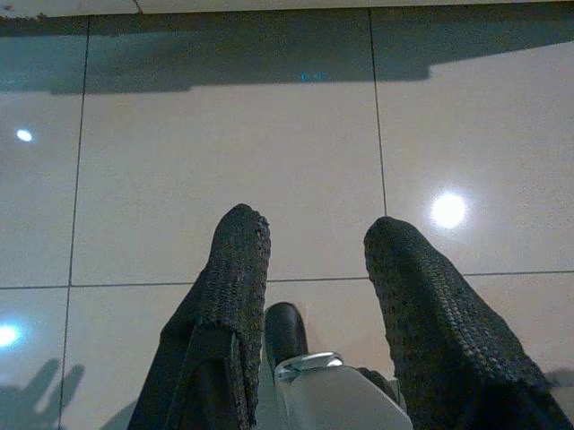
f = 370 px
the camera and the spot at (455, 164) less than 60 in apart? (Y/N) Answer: Y
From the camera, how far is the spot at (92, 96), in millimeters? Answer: Roughly 703 mm
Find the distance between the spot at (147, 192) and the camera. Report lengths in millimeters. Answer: Roughly 681 mm
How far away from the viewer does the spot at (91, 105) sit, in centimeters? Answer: Roughly 70.6 cm
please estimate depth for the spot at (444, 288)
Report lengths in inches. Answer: Roughly 2.7 in
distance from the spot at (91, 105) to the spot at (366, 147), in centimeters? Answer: Roughly 53.7 cm
